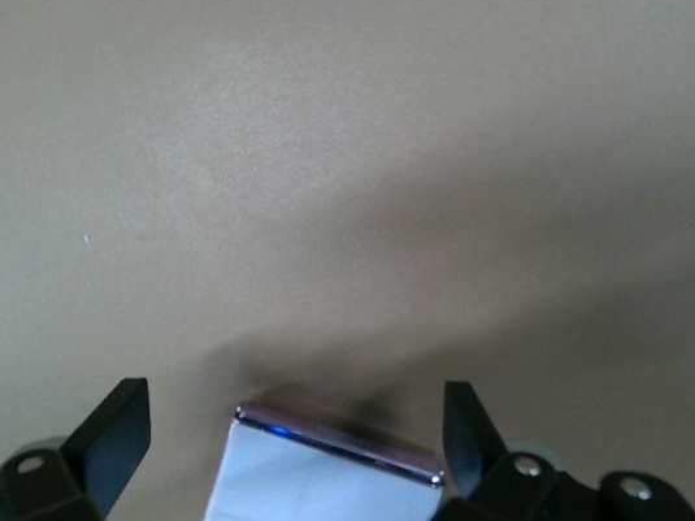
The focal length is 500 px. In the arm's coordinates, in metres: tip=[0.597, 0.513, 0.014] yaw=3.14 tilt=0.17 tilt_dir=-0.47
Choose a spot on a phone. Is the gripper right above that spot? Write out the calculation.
Phone: pixel (290, 468)
Where the gripper would land: (313, 374)
Offset right in the image ≈ -0.005 m
Offset up in the image ≈ -0.026 m
Image right, in the arm's axes = (cos(yaw), sin(yaw)) = (cos(3.14), sin(3.14)) = (-1.000, 0.002)
Image up, in the arm's axes = (-sin(yaw), cos(yaw)) = (-0.002, -1.000)
Move = offset right * image right + offset up * image up = -0.005 * (-1.000, 0.002) + (-0.026) * (-0.002, -1.000) = (0.005, 0.026) m
Goal = tip + move = (0.597, 0.513) + (0.005, 0.026) = (0.602, 0.539) m
Length of the move = sqrt(0.005^2 + 0.026^2) = 0.026 m
Lined up (within 0.02 m)? 0.026 >= 0.02, so no
